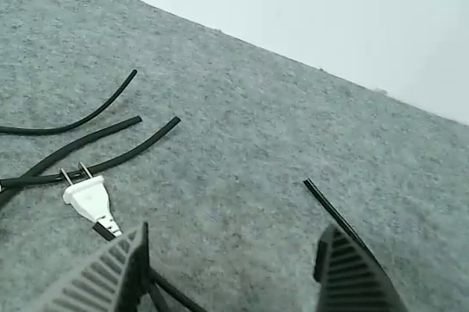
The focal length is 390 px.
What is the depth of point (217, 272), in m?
0.20
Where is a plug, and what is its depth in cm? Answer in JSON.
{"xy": [88, 196], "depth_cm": 19.4}
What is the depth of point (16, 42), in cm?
25.3
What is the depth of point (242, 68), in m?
0.32
